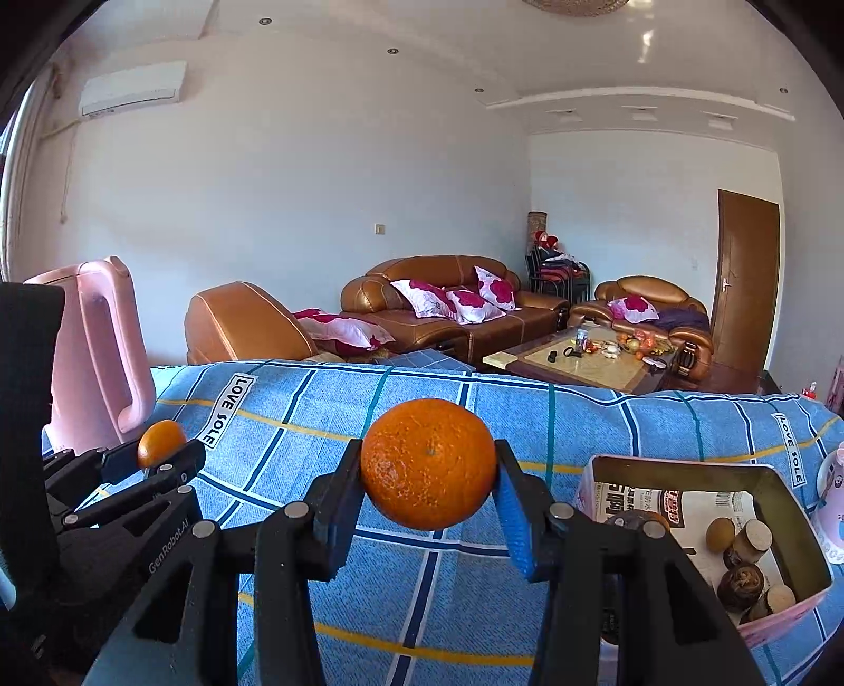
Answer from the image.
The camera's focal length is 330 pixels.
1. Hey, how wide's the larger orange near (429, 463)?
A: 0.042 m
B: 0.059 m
A
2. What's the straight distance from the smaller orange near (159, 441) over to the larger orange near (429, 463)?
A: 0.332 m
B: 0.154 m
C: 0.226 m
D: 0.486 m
B
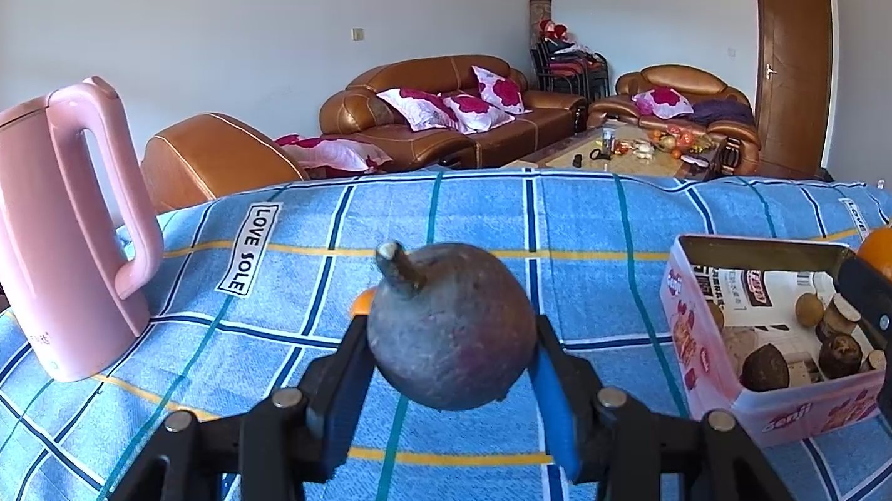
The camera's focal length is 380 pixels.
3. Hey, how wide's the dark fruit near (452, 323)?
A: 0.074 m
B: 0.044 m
B
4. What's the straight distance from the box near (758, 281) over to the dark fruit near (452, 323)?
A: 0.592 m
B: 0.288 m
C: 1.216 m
B
